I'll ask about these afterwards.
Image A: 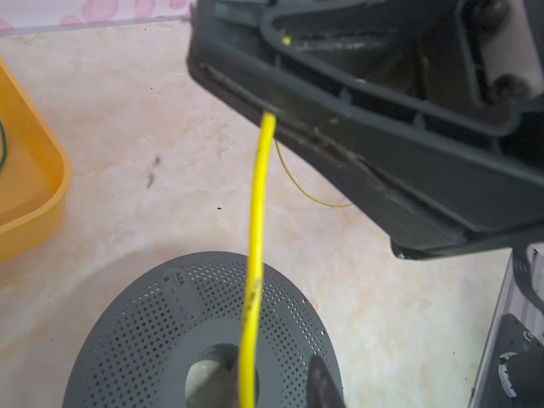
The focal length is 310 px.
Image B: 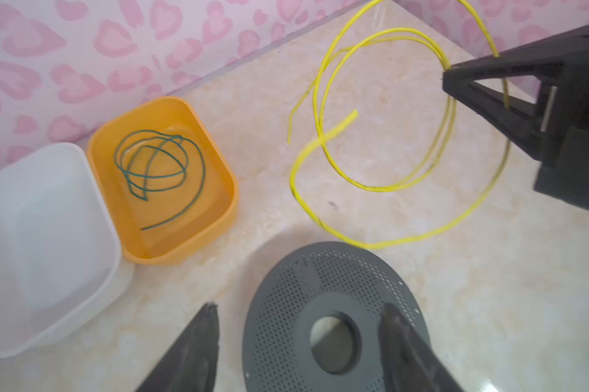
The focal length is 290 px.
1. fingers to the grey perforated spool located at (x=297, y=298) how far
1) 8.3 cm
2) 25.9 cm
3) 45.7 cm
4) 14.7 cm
2
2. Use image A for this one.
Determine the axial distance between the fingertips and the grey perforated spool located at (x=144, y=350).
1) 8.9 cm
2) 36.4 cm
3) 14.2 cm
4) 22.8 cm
1
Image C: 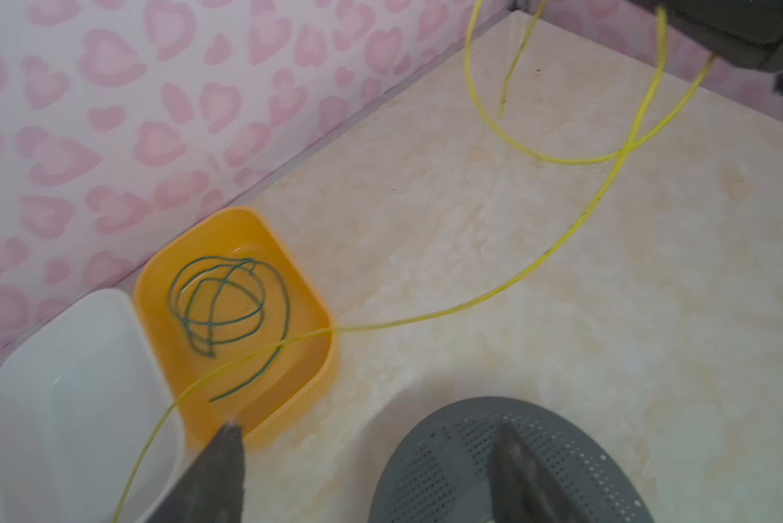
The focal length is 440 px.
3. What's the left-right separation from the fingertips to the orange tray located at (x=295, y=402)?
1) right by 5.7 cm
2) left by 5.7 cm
2
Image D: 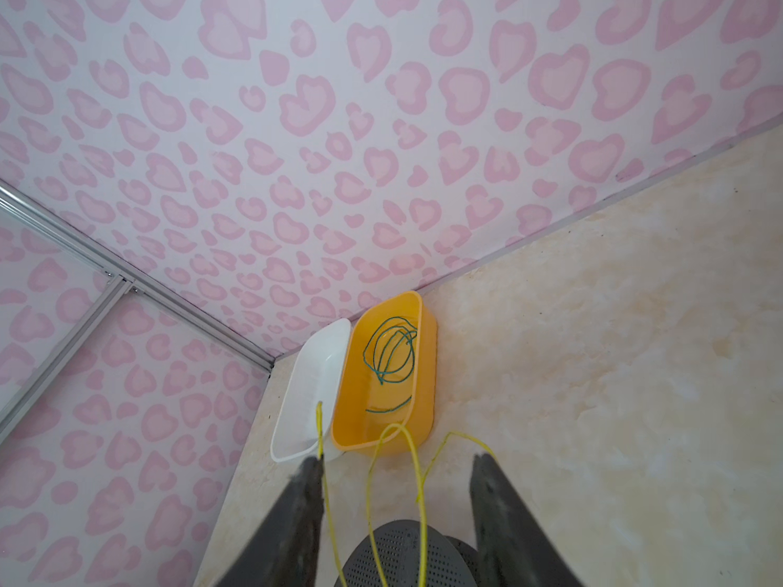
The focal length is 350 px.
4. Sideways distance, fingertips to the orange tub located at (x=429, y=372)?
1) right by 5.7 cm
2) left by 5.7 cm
1
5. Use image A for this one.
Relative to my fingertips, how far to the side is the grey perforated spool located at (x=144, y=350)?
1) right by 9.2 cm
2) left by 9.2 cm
2
